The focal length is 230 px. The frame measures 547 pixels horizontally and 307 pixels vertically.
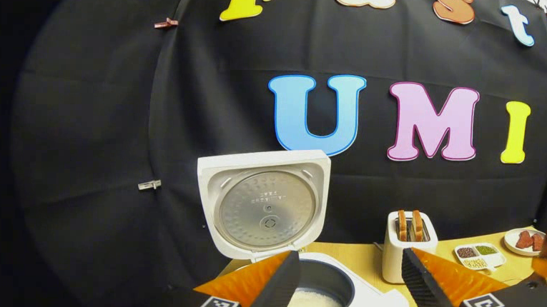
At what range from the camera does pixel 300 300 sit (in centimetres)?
41.0

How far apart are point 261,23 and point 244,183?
711 millimetres

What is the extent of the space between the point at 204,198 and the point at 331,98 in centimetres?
55.5

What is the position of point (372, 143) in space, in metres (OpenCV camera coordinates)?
(0.328, -0.039, 0.707)

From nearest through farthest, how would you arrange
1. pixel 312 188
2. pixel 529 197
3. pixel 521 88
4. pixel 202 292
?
1. pixel 202 292
2. pixel 312 188
3. pixel 521 88
4. pixel 529 197

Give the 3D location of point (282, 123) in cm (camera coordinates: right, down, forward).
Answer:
(2.7, -11.6, 77.3)

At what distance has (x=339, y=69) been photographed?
0.704 meters

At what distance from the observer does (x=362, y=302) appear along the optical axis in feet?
0.934

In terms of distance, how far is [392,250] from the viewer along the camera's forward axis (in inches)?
17.47

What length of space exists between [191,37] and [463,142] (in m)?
1.190

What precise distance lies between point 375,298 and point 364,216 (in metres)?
0.483

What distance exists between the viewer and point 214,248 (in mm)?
907

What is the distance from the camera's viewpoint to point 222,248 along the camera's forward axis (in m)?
0.410

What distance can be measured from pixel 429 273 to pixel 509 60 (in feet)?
3.554

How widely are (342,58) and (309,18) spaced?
0.230 m

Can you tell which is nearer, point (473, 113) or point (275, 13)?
point (473, 113)

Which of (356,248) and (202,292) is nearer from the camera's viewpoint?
(202,292)

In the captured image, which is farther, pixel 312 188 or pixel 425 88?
pixel 425 88

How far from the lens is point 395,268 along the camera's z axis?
0.437m

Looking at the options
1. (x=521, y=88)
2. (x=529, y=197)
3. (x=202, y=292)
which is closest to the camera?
(x=202, y=292)

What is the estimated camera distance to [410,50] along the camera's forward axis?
62.6 cm

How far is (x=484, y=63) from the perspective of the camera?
0.531m

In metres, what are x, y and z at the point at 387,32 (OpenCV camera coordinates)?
(0.373, -0.506, 0.641)
